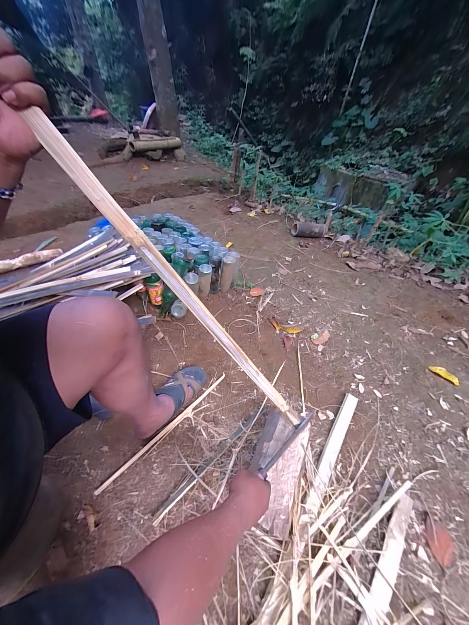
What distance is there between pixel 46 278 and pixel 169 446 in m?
0.733

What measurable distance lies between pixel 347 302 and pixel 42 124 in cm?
127.6

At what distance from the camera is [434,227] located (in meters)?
1.617

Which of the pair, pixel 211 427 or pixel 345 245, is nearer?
pixel 211 427

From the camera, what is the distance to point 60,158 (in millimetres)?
266

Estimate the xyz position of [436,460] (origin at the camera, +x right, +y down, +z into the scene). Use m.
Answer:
(0.632, 0.463, 0.687)

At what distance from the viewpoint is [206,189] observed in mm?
2579

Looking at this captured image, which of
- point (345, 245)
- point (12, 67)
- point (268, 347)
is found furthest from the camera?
point (345, 245)

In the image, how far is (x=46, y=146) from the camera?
0.259m

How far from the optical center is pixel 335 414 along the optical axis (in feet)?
2.527

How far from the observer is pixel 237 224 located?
1.750 meters

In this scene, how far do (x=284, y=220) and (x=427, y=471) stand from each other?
175.8 cm

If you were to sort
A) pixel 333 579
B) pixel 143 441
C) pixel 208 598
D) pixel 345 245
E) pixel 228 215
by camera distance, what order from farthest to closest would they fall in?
pixel 228 215 > pixel 345 245 > pixel 143 441 > pixel 333 579 > pixel 208 598

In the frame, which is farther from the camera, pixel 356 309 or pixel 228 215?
pixel 228 215

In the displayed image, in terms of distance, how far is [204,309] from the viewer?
15.25 inches

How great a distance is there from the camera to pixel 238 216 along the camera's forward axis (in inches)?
74.64

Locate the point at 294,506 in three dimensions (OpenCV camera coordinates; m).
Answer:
(0.141, 0.455, 0.514)

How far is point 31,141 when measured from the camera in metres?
0.249

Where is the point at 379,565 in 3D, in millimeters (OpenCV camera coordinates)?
(339, 591, 513)

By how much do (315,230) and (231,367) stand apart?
1.360 metres

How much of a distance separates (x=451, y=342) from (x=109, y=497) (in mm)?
1481

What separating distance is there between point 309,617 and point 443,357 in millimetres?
1031

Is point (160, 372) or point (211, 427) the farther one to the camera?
point (160, 372)
